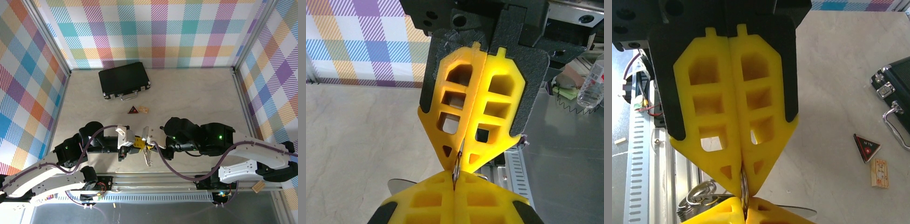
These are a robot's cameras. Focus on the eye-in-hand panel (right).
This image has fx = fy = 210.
Is the breadth of the tan chip at pixel (879, 173) smaller than 6.4 centimeters?
Yes.
Tell me the actual length of the tan chip at pixel (879, 173).
6.1 centimeters.
Report the point-to-point distance between the dark-red triangle at pixel (866, 147) and the black case at pixel (902, 100).
14.3 centimeters.
Need depth of the tan chip at pixel (879, 173) from the camera.
44.3 centimeters.
The black case at pixel (902, 100) — depth?
48.6 centimeters.
